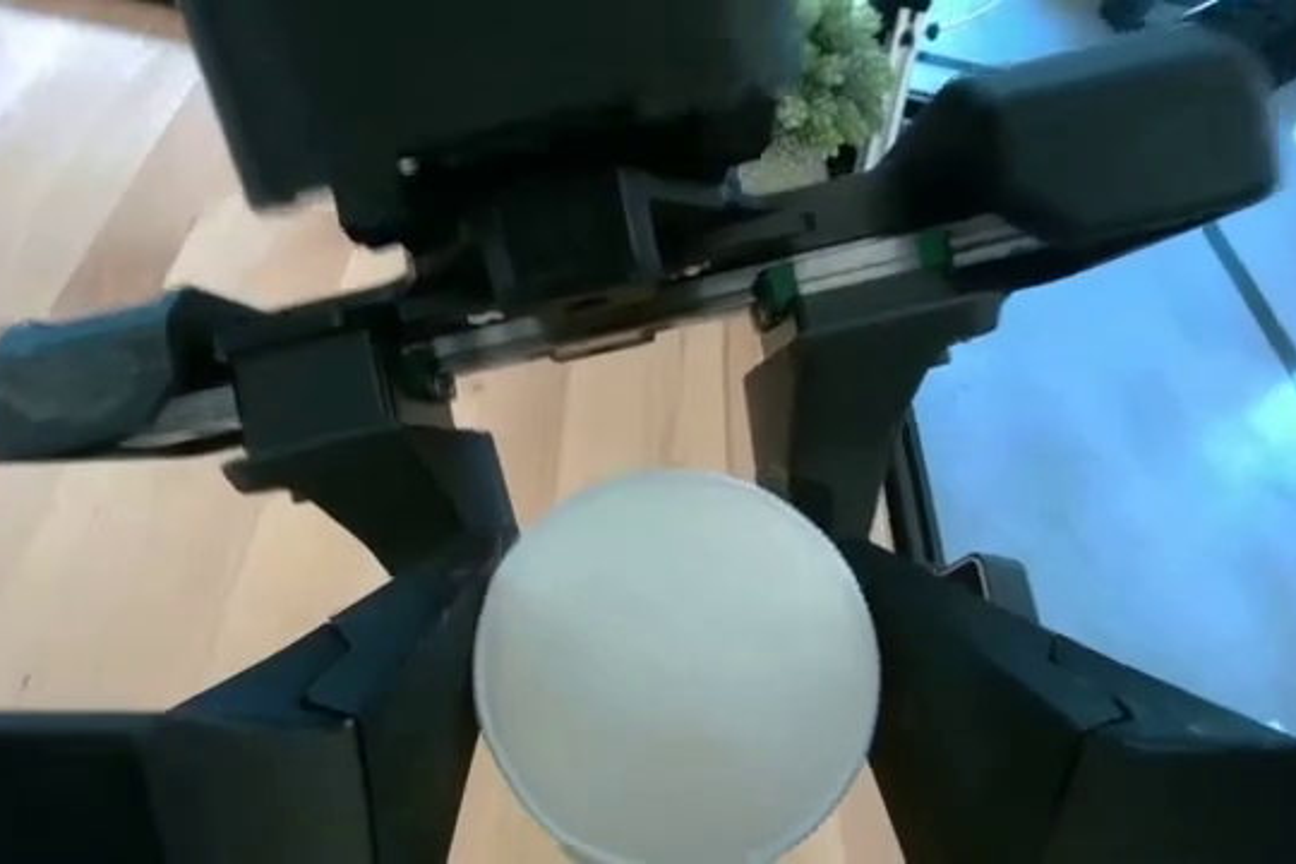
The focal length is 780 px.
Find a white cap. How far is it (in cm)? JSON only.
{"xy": [680, 668], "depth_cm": 9.2}
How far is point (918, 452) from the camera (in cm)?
46.6
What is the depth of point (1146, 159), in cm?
9.8
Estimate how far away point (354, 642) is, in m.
0.071
